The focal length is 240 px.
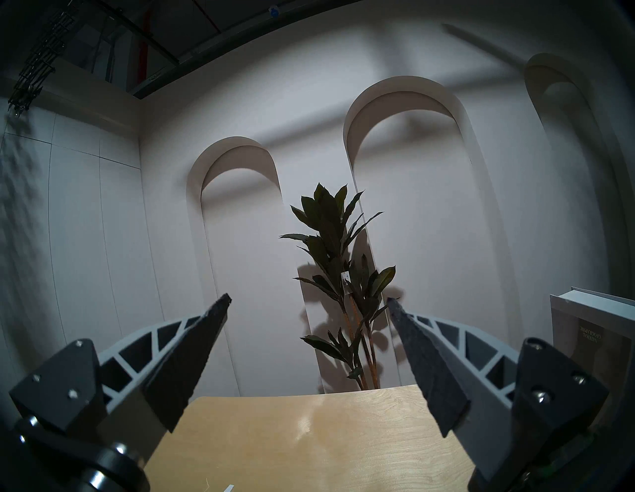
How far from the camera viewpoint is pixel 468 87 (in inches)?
52.30

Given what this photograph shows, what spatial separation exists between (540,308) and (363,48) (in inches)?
80.39

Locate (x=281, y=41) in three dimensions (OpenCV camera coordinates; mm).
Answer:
(-230, -1578, 1673)

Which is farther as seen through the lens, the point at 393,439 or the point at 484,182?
the point at 484,182

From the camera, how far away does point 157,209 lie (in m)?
1.890

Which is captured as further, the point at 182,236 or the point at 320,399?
the point at 182,236

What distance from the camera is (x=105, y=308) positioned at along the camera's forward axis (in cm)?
139.3

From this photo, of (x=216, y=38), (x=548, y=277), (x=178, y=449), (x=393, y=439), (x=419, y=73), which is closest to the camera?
(x=393, y=439)

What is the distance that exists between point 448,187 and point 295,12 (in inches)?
71.56

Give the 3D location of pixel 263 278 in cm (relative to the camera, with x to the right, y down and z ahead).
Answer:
(-36.9, 26.3, 184.8)

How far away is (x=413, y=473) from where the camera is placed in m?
0.322

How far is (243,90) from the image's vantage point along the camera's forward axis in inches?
68.50

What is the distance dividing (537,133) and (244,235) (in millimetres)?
2151

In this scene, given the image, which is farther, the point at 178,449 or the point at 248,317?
the point at 248,317

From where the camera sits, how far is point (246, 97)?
1.730 m

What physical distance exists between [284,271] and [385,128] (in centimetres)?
127.2

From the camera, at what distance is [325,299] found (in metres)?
1.544

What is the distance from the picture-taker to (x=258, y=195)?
1.880 m

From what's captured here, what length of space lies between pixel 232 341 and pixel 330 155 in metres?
1.619

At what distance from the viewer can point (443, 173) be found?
60.74 inches

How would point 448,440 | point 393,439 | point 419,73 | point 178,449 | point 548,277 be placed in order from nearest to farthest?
point 448,440 → point 393,439 → point 178,449 → point 548,277 → point 419,73

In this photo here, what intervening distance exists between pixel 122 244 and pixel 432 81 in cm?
243.7

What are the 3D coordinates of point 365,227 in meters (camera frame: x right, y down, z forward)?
(0.346, -0.109, 1.512)
